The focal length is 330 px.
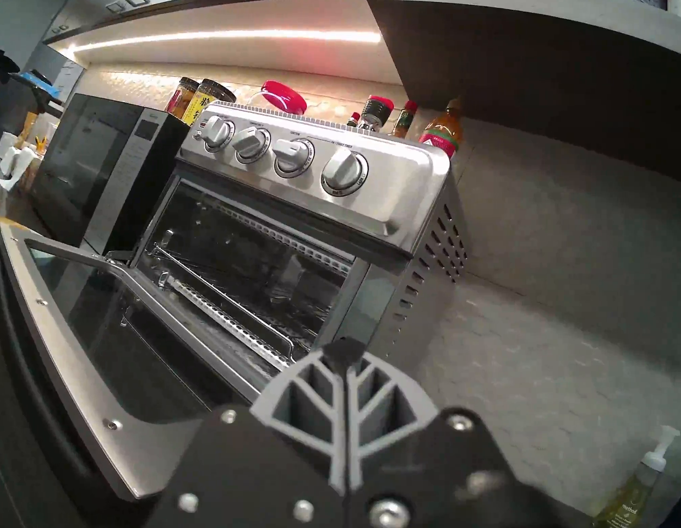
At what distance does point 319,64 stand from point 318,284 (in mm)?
730

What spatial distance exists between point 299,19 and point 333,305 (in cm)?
66.3

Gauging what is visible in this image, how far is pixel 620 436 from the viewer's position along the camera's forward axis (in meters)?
0.462

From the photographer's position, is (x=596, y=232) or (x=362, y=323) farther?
(x=596, y=232)

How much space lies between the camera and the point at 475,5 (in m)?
0.400

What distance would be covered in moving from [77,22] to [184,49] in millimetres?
667

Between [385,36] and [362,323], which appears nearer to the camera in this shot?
[362,323]

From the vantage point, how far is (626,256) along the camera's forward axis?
513mm

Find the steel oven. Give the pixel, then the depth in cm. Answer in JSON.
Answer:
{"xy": [312, 194], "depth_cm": 34.1}

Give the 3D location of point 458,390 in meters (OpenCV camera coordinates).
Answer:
(0.220, 0.236, 0.596)

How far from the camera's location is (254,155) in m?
0.388

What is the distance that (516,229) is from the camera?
1.987 feet

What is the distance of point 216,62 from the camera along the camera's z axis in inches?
43.42

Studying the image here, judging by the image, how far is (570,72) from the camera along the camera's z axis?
424 millimetres

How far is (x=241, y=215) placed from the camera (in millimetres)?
421

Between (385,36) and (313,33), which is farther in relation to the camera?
(313,33)

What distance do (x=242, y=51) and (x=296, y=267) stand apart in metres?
0.894

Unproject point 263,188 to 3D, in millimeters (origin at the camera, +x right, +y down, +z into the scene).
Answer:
(-88, -88, 377)
